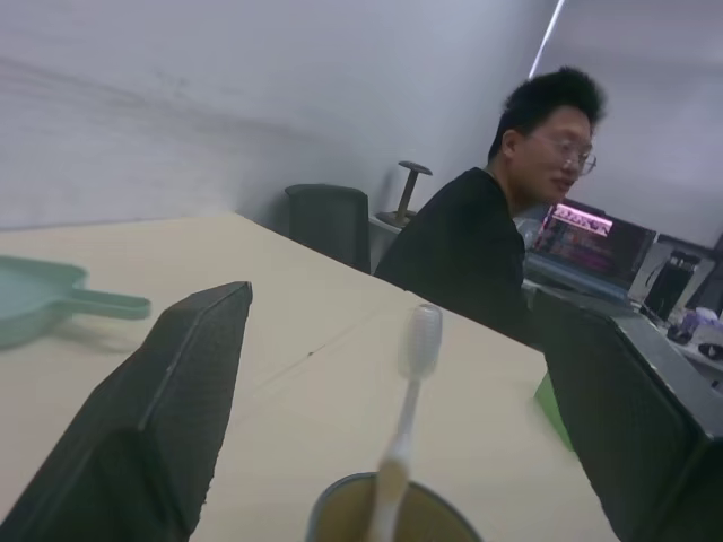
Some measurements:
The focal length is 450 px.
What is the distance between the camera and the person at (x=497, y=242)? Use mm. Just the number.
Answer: 923
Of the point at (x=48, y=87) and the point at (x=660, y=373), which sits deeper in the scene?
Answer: point at (x=48, y=87)
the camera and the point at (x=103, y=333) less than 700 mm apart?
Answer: yes
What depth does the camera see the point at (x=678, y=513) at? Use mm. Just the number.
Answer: 62
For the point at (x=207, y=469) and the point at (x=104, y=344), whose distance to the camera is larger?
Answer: point at (x=104, y=344)
